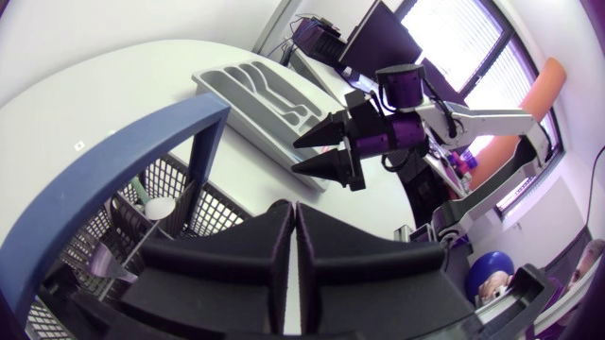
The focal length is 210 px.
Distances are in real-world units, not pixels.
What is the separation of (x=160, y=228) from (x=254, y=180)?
237 mm

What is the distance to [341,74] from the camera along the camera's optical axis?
4.323 ft

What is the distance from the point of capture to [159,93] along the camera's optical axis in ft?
1.237

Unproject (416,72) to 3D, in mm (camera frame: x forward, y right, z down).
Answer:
(232, 160, -107)

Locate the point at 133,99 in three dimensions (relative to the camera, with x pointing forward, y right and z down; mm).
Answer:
(327, -315, -108)

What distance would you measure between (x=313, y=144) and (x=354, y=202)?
0.202 metres

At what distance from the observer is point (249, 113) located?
18.63 inches

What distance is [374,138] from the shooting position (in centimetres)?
27.8

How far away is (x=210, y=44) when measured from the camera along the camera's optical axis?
0.658 metres

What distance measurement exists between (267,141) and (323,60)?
1.096m

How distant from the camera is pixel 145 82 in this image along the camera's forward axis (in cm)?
37.1

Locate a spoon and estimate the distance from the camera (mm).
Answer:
(155, 208), 141 mm

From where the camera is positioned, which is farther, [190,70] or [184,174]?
[190,70]

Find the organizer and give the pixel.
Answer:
(255,85)

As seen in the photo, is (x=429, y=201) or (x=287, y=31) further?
(x=429, y=201)

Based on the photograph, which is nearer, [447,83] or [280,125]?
[280,125]

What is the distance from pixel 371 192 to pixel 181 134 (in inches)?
21.18

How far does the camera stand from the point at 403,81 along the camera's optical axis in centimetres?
23.8

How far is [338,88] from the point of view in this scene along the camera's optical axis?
3.542ft
